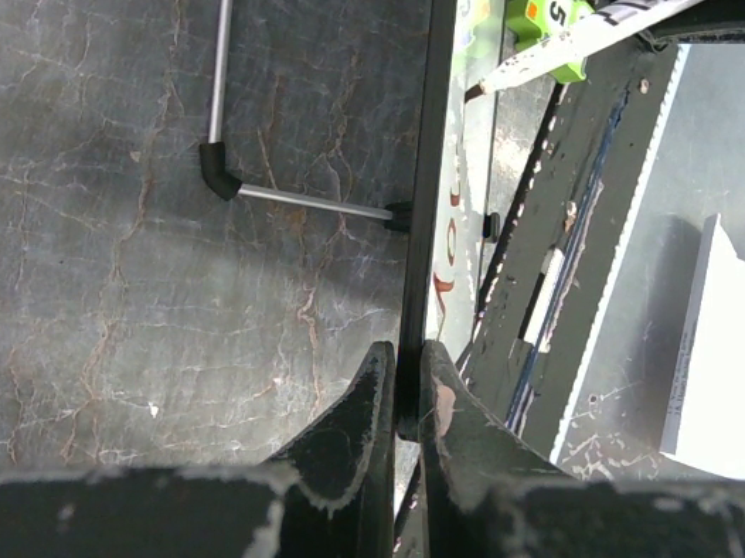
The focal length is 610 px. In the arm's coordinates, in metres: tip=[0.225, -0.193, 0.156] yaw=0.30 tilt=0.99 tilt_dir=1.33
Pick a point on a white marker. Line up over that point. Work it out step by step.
White marker: pixel (642, 9)
Going straight down, the gripper lands at: (196, 301)
Offset right in the image: about 0.064 m
Offset up in the image: about 0.090 m
Image right, in the arm's axes = (cos(yaw), sin(yaw)) = (cos(0.30), sin(0.30)) = (0.955, 0.296)
Image up, in the arm's axes = (-sin(yaw), cos(yaw)) = (-0.296, 0.955)
Move = offset right * image right + offset up * image up = 0.064 * (0.955, 0.296) + 0.090 * (-0.296, 0.955) = (0.034, 0.105) m
New position = tip + move = (0.225, -0.193) + (0.034, 0.105) = (0.259, -0.088) m
Distance to move = sqrt(0.034^2 + 0.105^2) = 0.110 m
Lined up before moving (within 0.02 m)? 0.110 >= 0.02, so no
